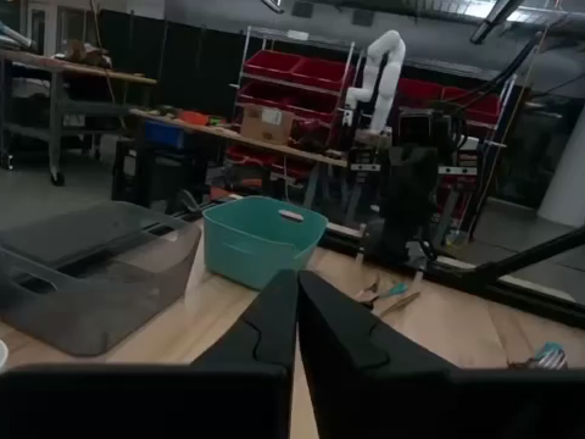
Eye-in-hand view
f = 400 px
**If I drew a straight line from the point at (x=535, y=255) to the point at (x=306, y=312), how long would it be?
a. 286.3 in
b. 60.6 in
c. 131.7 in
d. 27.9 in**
d

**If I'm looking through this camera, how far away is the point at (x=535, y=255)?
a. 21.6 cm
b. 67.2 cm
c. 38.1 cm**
b

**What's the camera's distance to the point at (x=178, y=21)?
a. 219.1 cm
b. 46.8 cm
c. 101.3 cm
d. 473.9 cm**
d

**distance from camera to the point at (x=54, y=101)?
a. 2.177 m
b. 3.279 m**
b

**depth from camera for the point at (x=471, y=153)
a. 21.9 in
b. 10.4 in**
a

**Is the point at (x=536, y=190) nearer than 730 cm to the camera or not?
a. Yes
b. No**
a

